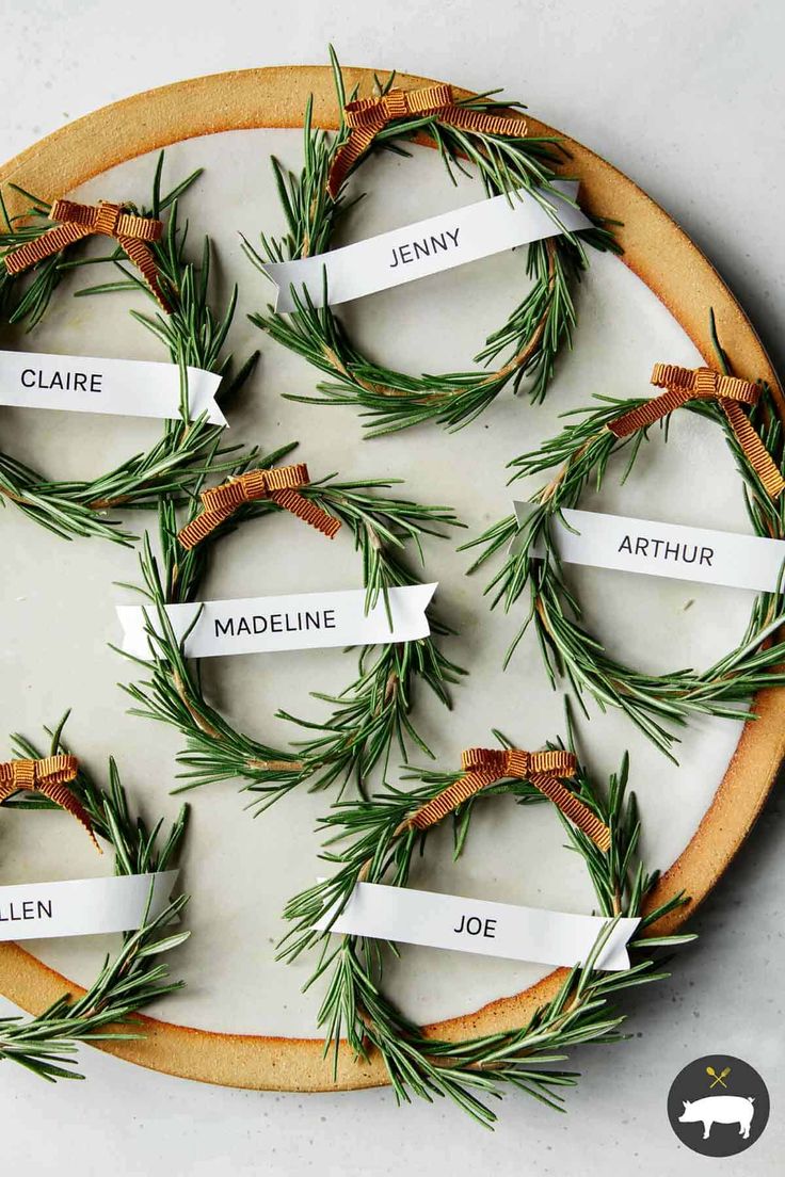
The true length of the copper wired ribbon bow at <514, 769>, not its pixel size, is 5.8 cm.
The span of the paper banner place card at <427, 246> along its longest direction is 9.3 cm.
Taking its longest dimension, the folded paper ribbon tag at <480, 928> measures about 9.0 cm.
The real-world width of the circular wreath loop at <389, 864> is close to 10.0 cm.
